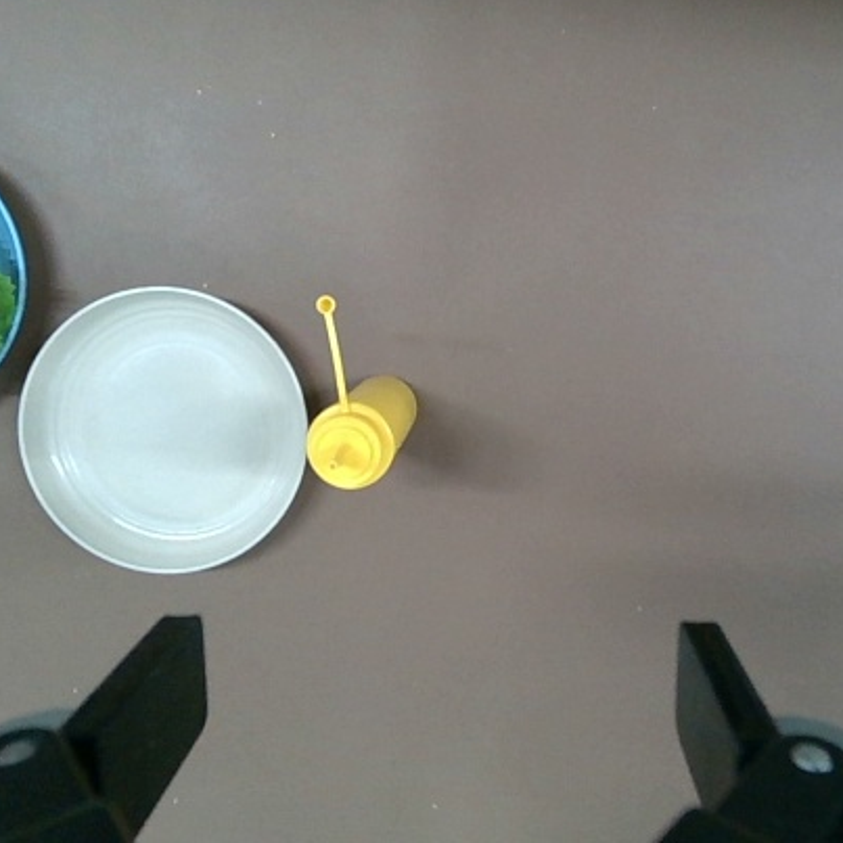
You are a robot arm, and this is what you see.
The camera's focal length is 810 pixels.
To grasp the yellow bottle seen at x=354, y=440, the jaws have to slide left.
